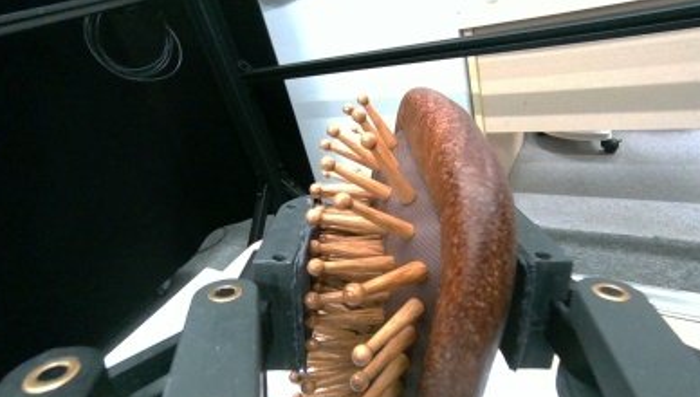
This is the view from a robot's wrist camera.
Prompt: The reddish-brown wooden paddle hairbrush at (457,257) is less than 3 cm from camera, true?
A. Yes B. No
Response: B. No

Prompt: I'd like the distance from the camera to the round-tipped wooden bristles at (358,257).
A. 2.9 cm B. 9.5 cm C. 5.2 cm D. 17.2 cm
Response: B. 9.5 cm

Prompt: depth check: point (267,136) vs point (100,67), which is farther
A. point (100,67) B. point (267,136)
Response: B. point (267,136)

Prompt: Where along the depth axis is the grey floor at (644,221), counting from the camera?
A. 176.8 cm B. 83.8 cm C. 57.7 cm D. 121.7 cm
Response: D. 121.7 cm

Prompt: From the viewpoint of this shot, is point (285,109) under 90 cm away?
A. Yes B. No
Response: B. No

